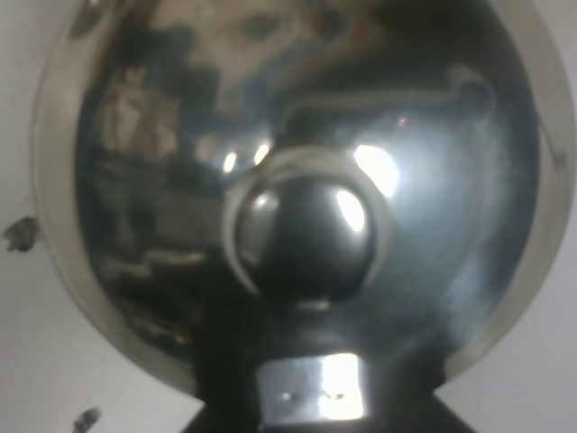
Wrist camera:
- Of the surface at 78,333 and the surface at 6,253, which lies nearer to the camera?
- Should be the surface at 6,253.
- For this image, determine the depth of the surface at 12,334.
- Depth: 169 millimeters.
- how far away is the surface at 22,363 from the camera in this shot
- Roughly 176 millimeters.
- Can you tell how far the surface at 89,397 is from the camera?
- Maybe 204 millimeters.
